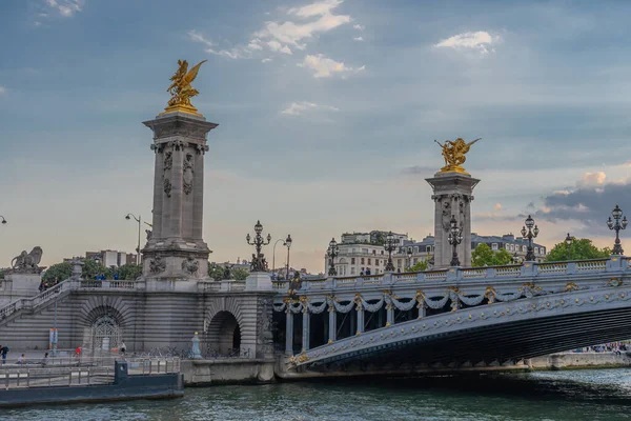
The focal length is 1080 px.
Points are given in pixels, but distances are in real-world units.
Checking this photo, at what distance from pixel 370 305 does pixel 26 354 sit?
20.3 meters

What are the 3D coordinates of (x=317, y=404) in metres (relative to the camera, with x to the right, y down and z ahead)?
(0.08, 9.68, 54.09)

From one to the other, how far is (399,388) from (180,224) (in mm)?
19189

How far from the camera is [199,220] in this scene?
7400cm

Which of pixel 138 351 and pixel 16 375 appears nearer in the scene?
pixel 16 375

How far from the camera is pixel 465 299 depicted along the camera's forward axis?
192 feet

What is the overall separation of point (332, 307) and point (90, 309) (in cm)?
1568

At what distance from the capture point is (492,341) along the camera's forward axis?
217 feet

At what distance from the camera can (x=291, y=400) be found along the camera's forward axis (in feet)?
183

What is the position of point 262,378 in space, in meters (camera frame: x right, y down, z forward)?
(-3.19, 10.09, 65.19)

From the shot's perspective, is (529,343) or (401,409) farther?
(529,343)

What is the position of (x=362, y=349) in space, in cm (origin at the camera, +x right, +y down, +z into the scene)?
(275, 819, 6372)

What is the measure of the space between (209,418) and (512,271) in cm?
1862

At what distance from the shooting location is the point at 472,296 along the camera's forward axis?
60.2m

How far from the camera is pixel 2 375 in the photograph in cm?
4888

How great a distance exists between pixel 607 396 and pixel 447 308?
10370 mm

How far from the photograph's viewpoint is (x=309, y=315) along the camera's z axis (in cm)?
6844

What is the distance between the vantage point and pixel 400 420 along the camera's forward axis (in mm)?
48562

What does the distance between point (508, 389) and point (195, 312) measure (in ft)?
68.3

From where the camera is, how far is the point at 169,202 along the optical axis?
72.9m

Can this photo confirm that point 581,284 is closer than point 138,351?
Yes
